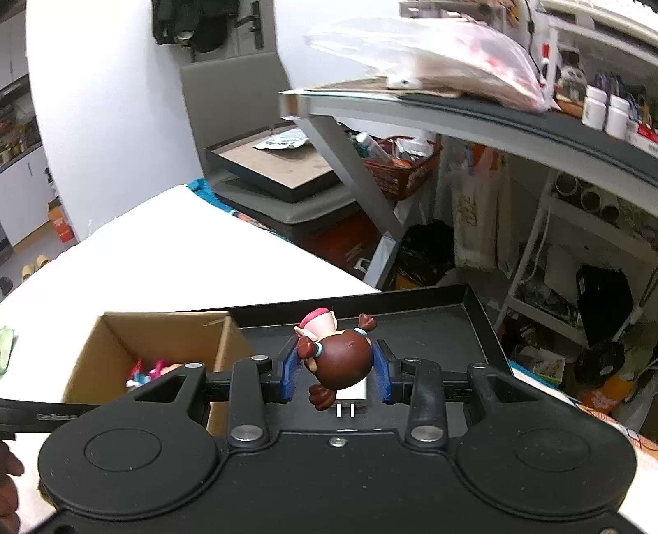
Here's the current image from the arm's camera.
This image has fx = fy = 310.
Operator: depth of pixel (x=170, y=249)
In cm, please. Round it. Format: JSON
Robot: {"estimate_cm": 47}
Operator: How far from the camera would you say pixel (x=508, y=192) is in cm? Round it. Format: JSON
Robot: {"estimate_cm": 50}
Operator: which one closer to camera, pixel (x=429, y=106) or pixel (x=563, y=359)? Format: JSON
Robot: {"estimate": "pixel (x=429, y=106)"}
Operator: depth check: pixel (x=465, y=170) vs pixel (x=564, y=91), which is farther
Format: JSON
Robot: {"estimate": "pixel (x=465, y=170)"}
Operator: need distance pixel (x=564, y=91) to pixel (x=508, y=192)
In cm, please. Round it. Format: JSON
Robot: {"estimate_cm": 23}
